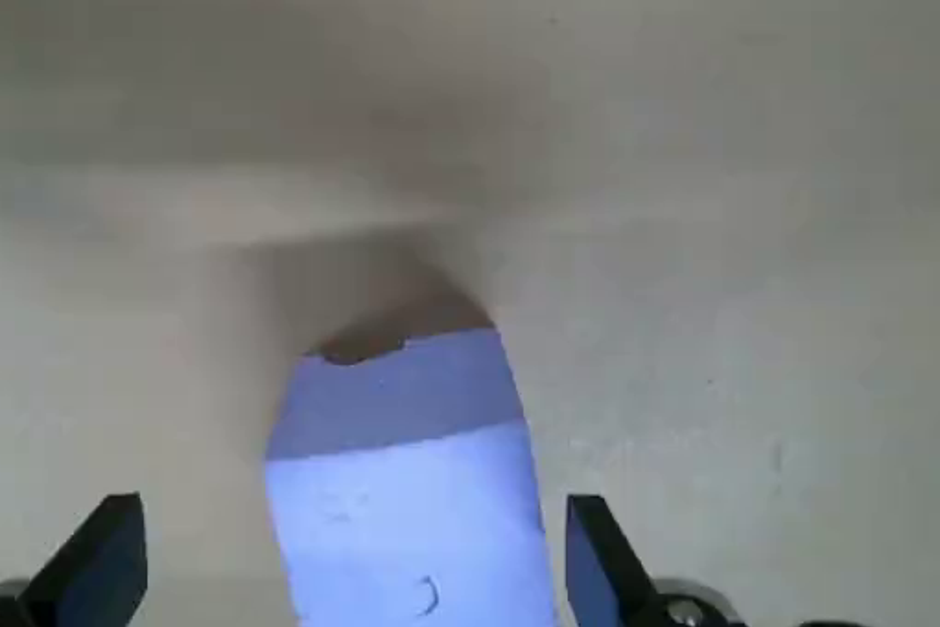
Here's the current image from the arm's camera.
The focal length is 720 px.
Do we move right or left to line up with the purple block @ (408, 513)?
right
